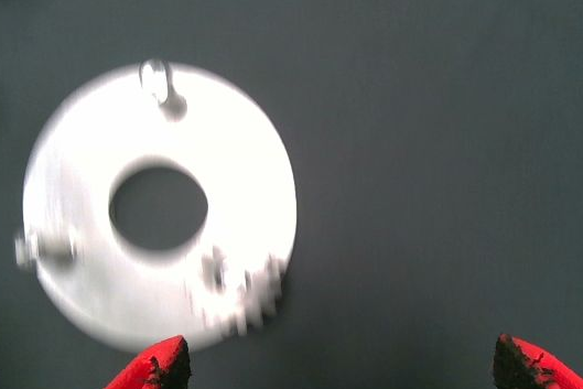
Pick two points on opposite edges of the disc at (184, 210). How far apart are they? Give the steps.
Real size ~ 13.7 cm
Edge pixels: (25, 189), (296, 225)
Size in the image = sqrt((296 - 25)**2 + (225 - 189)**2) = 273 px
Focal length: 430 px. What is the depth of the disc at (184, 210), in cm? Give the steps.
Distance from the camera = focal length * real size / size in the image = 430 * 13.7 / 273 = 21.6 cm
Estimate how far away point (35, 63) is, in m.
0.218
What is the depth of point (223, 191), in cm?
21.0
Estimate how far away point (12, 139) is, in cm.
21.8
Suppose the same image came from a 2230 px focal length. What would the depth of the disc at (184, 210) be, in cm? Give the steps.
Distance from the camera = focal length * real size / size in the image = 2230 * 13.7 / 273 = 111.9 cm
